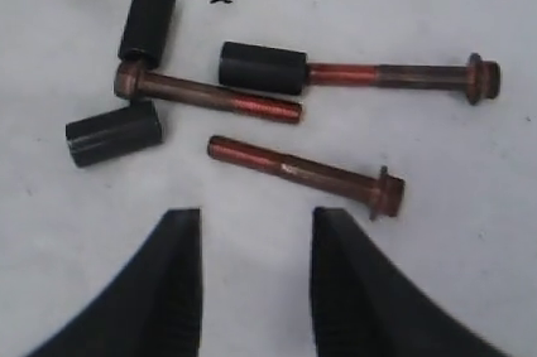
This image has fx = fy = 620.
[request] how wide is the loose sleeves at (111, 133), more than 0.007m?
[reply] Yes
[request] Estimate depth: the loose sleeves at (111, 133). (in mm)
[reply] I'd estimate 230mm.
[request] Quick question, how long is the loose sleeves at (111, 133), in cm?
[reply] About 3.4cm, I think.
